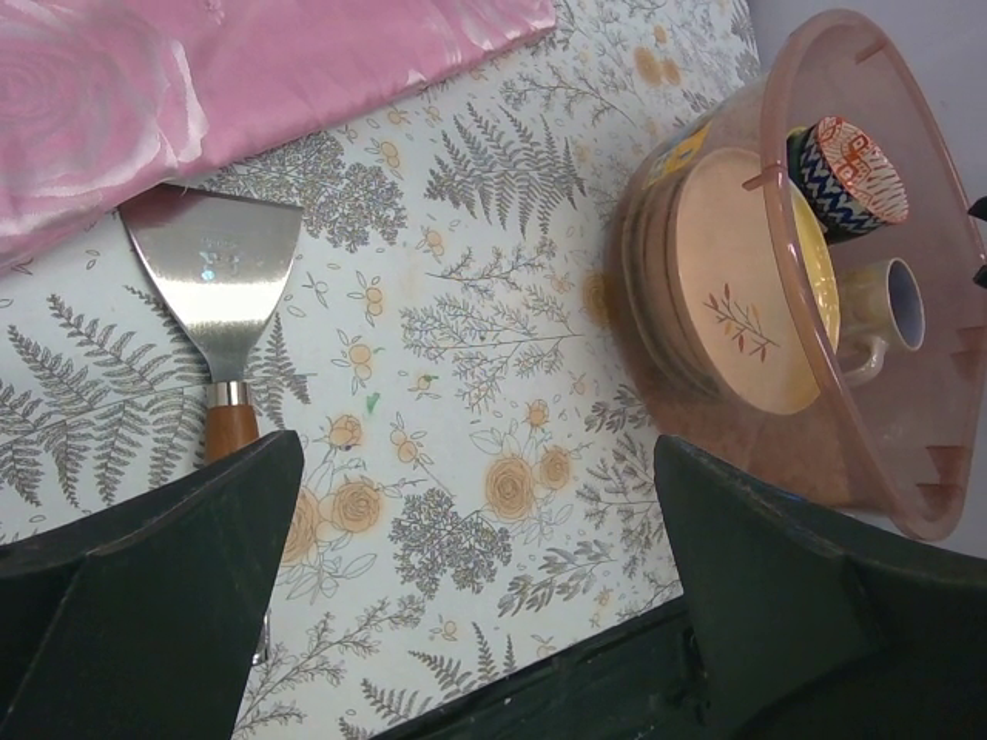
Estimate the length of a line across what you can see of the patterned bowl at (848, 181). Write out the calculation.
Physical size ≈ 10.7 cm
Edges: (816, 124), (875, 229)
Size in pixels = √((875 - 816)² + (229 - 124)²) = 120 px
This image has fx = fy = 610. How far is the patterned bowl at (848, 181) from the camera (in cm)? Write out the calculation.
Depth = focal length × physical size / size in pixels = 610 × 10.7 / 120 = 54.4 cm
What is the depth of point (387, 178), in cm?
36.6
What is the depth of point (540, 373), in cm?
41.5
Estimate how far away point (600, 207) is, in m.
0.488
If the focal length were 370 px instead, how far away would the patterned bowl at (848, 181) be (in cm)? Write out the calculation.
Depth = focal length × physical size / size in pixels = 370 × 10.7 / 120 = 33.0 cm
